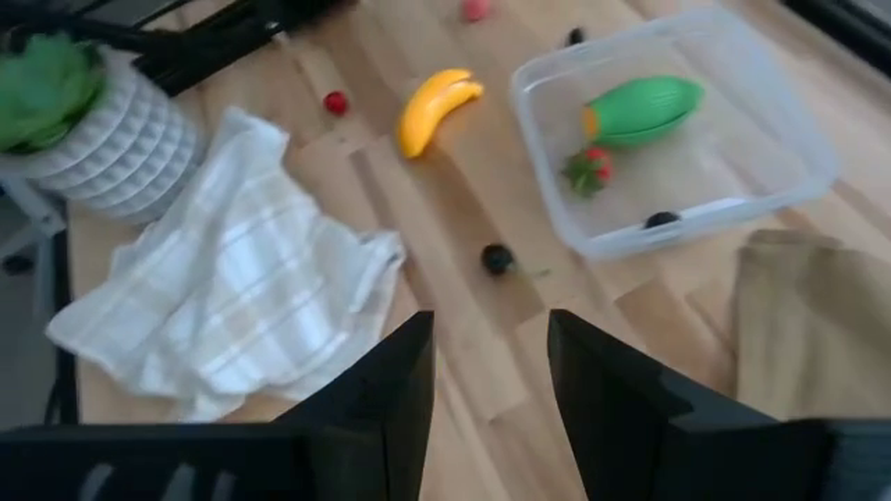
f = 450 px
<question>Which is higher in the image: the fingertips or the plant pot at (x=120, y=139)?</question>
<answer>The plant pot at (x=120, y=139) is higher in the image.</answer>
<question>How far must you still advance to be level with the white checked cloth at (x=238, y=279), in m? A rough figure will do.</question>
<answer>0.22 m along the approach axis.</answer>
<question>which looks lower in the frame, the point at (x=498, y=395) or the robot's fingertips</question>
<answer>The point at (x=498, y=395) is lower in the frame.</answer>
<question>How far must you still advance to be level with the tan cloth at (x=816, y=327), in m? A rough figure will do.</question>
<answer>0.16 m along the approach axis.</answer>
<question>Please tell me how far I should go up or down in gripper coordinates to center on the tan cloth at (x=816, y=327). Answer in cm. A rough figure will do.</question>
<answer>Go 9 cm down.</answer>
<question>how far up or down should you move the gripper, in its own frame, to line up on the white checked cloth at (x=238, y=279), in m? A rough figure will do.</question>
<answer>Move the gripper 0.08 m down.</answer>
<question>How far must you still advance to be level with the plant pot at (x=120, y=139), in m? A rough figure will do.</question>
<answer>0.29 m along the approach axis.</answer>
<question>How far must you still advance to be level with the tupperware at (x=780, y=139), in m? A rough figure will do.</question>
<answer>0.26 m along the approach axis.</answer>
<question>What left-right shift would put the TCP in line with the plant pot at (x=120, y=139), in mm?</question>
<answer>Around 293 mm left.</answer>
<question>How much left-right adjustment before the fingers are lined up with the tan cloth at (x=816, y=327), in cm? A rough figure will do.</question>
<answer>Looks like 22 cm right.</answer>
